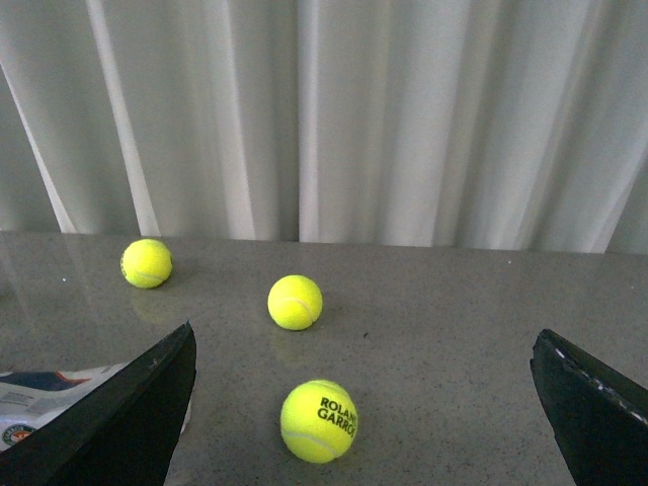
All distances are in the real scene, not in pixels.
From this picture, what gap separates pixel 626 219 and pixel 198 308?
0.71 metres

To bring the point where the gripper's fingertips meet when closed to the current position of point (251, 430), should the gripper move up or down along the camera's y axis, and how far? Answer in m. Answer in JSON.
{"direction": "down", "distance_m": 0.152}

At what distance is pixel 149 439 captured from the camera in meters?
0.08

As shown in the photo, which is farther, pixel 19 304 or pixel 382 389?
pixel 19 304

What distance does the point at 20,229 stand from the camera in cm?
75.0

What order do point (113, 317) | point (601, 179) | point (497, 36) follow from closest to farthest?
point (113, 317) < point (497, 36) < point (601, 179)

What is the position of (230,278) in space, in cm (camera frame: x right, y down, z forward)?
(-14.1, 4.6, 60.6)

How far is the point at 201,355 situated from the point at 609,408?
45.0 centimetres

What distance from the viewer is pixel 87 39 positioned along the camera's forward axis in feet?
1.85

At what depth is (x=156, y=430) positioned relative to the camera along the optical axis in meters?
0.08

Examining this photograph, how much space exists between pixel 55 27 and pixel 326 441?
0.65 metres

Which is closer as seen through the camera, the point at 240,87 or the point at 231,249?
the point at 240,87

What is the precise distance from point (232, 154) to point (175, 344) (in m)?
0.58

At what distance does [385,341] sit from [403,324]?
0.04 metres

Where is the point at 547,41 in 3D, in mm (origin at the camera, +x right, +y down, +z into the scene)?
(299, -278, 535)

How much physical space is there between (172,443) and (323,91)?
0.54 m

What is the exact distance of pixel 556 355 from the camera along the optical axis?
0.09 m

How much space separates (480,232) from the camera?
72.3 cm

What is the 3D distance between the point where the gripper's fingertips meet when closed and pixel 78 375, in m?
0.40

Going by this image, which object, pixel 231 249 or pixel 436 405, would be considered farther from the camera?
pixel 231 249

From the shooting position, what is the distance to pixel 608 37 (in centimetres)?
55.3

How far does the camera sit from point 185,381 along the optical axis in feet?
0.31

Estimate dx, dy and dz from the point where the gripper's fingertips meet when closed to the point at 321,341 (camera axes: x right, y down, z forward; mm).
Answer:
(-11, 92, 392)

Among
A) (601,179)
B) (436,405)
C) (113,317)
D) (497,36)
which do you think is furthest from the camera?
(601,179)

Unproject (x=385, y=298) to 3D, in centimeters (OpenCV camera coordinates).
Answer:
(8.6, 7.1, 57.3)

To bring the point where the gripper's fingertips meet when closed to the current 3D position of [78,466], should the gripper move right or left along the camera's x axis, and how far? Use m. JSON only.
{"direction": "left", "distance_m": 0.045}

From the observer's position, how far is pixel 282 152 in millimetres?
660
